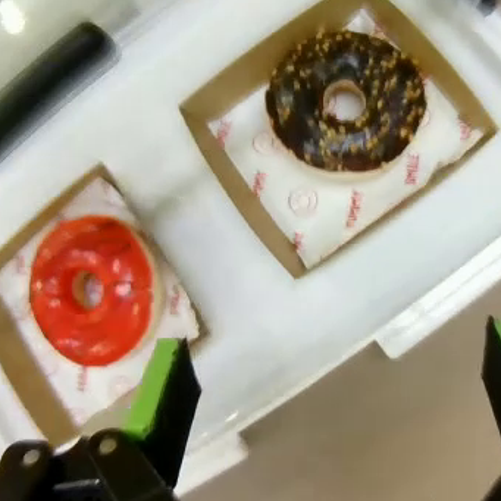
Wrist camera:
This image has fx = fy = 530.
- Range to the chocolate donut seen at x=335, y=62? Report lengths in cm. Digits only.
= 30.2
- The chocolate donut seen at x=335, y=62: how wide? Report lengths in cm. Digits only.
= 9.2
- camera to the red-glazed donut seen at x=94, y=279 distance pls
Report lengths in cm. Digits only.
= 31.0
- Estimate how far from the lens the white paper seen at x=87, y=390 is. Report lengths in cm. Digits only.
= 32.2
